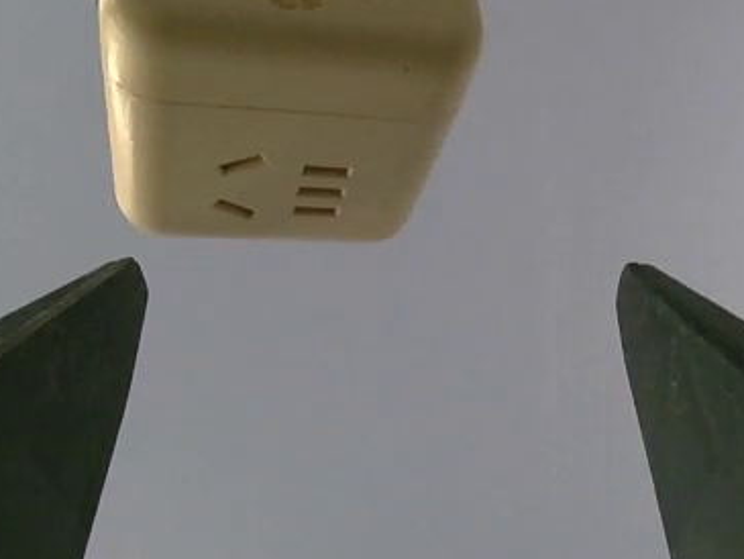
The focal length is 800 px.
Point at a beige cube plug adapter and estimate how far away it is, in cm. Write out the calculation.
Position in the image: (294, 21)
Edge pixels: (100, 15), (480, 29)
Apparent size = sqrt((480 - 100)^2 + (29 - 15)^2) = 380 px
Physical size ≈ 5.5 cm
Depth = focal length * physical size / apparent size = 800 * 5.5 / 380 = 11.6 cm
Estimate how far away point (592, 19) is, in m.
0.717
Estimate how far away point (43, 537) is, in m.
0.109
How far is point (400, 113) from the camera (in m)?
0.127
